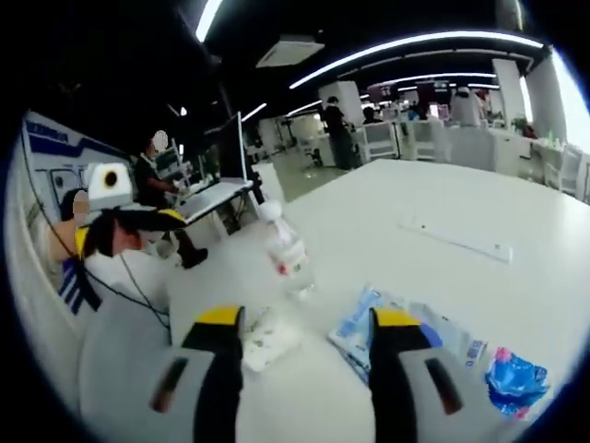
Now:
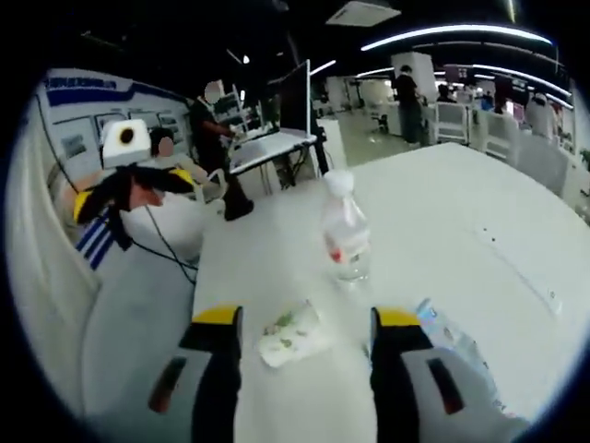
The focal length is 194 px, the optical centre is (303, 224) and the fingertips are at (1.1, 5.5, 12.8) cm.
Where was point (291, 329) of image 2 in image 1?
[259, 331]
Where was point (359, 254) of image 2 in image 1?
[300, 263]
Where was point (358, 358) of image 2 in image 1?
[325, 346]
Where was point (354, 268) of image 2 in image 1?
[300, 277]
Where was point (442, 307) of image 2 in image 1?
[386, 288]
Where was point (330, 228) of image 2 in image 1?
[271, 247]
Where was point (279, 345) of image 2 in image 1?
[253, 346]
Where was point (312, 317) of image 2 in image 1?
[274, 316]
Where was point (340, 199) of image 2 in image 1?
[275, 223]
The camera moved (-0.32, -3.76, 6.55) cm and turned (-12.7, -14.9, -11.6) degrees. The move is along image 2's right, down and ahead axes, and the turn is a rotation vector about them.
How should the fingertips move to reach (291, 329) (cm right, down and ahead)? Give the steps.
Match in image 1: (259, 331)
Lens distortion: large, but it has little effect on this depth
Without the rotation = (259, 331) rotated by (12.7, 14.9, 11.6) degrees = (297, 273)
Parallax in y = 273 - 329 = -56 px
Pixels from centre = 273 - 224 = 49 px
Depth = (focal length × move down - pixels from centre × move ahead) / parallax = (194 × (-3.76) - 49 × 6.55) / (-56) = (-729.44 - 320.95) / (-56) = -1050.39 / (-56) = 18.8 cm
Right of the camera ≈ -1.4 cm
Down from the camera ≈ 11.4 cm
From the fingertips = (right, down, depth) - fingertips = (-1.4, 11.4, 18.8) - (1.1, 5.5, 12.8) = (-2.5, 5.9, 6.0) cm
Would closing now pinch that exact spot? no
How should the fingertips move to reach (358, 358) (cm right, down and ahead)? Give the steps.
Match in image 1: (325, 346)
Lens distortion: too large to triangulate
Depth by eye ≈ 19.2 cm
Right of the camera ≈ 6.8 cm
Down from the camera ≈ 16.6 cm
From the fingertips = (right, down, depth) - fingertips = (6.8, 16.6, 19.2) - (1.1, 5.5, 12.8) = (5.7, 11.1, 6.4) cm
Would closing now pinch that exact spot? no
